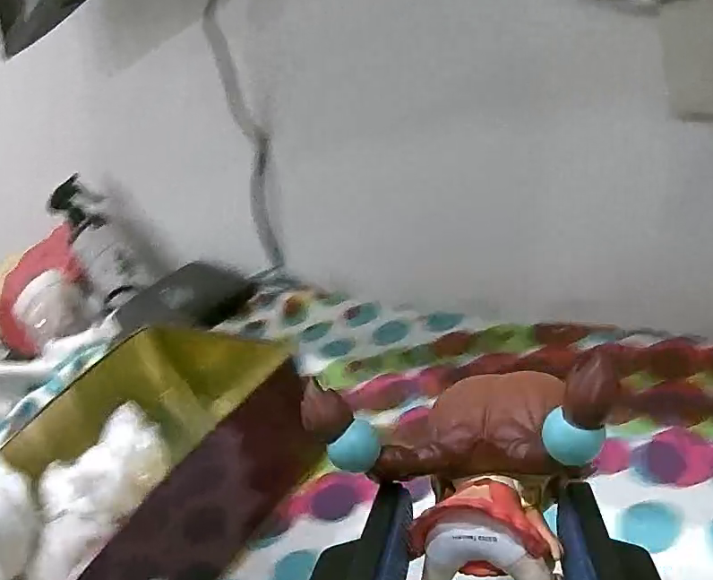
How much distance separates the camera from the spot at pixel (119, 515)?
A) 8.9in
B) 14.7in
A
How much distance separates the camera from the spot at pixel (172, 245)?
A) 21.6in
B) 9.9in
A
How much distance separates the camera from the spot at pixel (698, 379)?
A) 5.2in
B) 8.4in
B
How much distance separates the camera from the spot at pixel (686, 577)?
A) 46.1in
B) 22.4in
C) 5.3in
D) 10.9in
C
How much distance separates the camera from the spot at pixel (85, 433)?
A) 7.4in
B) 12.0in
B
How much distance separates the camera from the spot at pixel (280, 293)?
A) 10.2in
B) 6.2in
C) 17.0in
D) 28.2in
C
